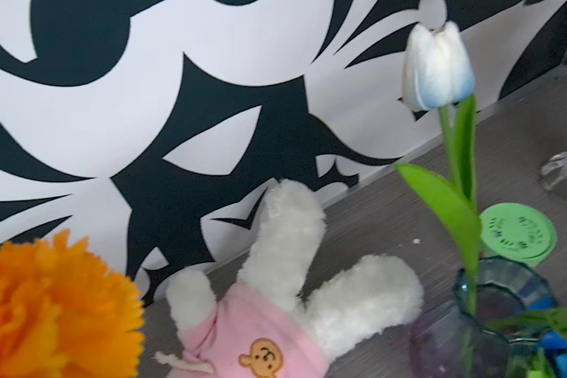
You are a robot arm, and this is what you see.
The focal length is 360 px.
- How wide must the gripper open to fit around the blue tulip seen at x=438, y=64? [cm] Format: JSON
- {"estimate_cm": 3.8}
